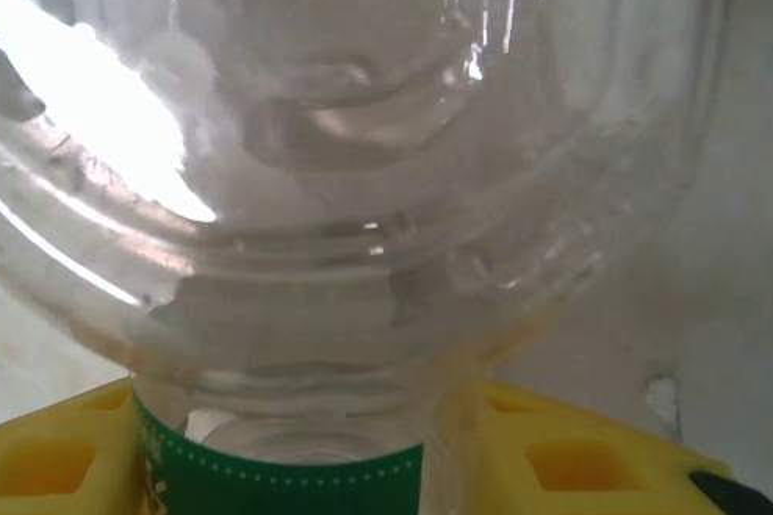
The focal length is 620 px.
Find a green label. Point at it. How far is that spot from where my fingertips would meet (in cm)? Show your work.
Where the fingertips would meet: pixel (312, 406), depth ≈ 9.3 cm
Green label: pixel (208, 496), depth ≈ 5.9 cm
Forward = object depth - fingertip depth = 5.9 - 9.3 = -3.4 cm
Right of the fingertips ≈ -1.0 cm
Down from the fingertips ≈ -0.4 cm
Total distance = √(forward² + right² + down²) = √((-3.4)² + (-1.0)² + (-0.4)²) = 3.6 cm
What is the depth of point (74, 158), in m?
0.102
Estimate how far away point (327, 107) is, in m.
0.093
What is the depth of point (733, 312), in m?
0.093
